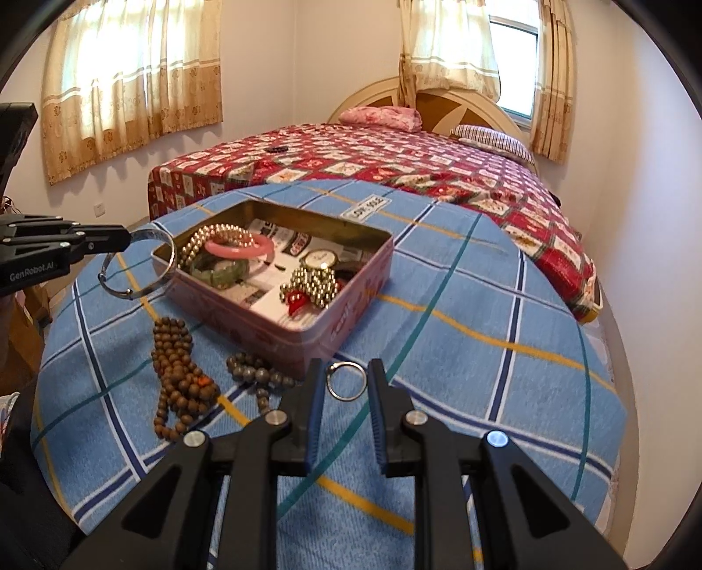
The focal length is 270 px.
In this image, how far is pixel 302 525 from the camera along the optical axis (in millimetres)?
95

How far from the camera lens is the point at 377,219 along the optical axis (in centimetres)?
35.2

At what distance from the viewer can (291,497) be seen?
0.352 feet

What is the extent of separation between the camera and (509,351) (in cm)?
17.9

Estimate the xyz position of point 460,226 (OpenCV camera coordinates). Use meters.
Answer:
(0.162, -0.100, 0.335)

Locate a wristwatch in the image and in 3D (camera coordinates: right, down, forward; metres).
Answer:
[320,259], at (-0.021, -0.039, 0.260)

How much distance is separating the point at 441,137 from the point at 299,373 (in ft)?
6.745

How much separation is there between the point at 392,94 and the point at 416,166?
1.790 m

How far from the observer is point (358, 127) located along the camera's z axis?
167.4 cm

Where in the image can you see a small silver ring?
[347,382]

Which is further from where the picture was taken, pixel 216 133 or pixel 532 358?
pixel 216 133

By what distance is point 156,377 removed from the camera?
0.525 ft

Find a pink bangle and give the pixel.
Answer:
(241,250)

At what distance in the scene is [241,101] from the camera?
1.772 m

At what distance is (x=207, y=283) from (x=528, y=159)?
199.7cm

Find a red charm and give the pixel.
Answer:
(296, 302)

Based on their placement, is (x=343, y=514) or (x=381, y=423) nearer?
(x=381, y=423)

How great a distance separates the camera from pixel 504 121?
145.0 centimetres

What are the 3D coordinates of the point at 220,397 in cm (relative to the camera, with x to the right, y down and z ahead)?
(-8.1, 6.5, 15.6)

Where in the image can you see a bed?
(395, 162)

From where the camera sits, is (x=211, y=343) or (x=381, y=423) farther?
(x=211, y=343)

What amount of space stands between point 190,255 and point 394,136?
1477mm

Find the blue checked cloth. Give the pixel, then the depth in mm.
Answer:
(483, 307), 219 mm
